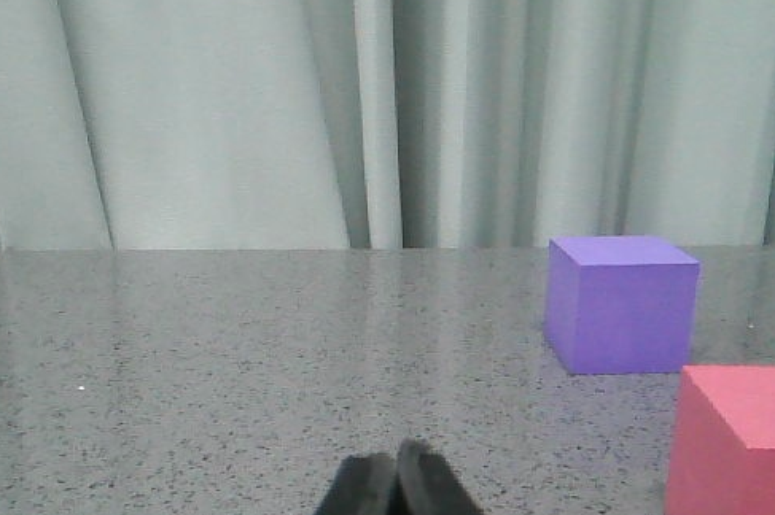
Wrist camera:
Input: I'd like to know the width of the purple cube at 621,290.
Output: 80 millimeters
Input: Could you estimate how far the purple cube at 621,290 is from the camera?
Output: 391 millimeters
